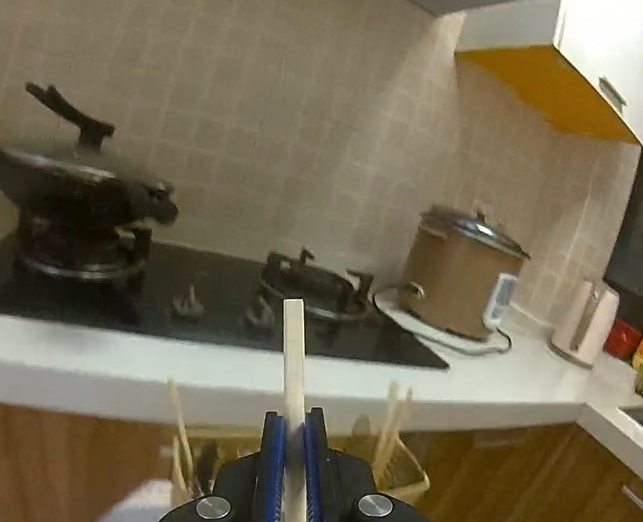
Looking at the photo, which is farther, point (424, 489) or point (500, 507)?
point (500, 507)

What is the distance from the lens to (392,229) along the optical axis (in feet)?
3.721

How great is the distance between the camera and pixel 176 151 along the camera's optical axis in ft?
2.842

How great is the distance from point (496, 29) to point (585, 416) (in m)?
0.936

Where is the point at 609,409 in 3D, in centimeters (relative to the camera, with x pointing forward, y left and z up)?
(74.4, -65.0, -30.1)

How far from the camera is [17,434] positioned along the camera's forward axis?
1.106ft

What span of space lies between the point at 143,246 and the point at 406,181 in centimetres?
71.7

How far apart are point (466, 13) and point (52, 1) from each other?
1.044m

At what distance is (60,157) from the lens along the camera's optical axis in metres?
0.442

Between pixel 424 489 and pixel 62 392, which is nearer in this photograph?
pixel 424 489

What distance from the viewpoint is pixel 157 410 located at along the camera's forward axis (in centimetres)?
37.4

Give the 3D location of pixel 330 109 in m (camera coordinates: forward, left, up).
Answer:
(0.970, -0.024, 0.363)

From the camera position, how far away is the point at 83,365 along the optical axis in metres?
0.343

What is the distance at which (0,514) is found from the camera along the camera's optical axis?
346 mm

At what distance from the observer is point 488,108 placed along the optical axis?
114.1 centimetres

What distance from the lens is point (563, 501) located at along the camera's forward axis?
71.3 centimetres

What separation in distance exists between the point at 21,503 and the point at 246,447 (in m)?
0.353

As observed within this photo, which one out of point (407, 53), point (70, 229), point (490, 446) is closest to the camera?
point (70, 229)

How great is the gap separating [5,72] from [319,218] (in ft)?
2.703

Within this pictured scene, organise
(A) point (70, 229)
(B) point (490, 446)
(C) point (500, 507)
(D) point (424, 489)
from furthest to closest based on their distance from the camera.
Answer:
1. (C) point (500, 507)
2. (B) point (490, 446)
3. (A) point (70, 229)
4. (D) point (424, 489)

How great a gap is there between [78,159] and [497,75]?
1.108m

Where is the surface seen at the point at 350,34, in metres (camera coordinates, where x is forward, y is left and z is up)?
(0.929, -0.075, 0.554)

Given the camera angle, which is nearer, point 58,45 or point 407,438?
point 407,438
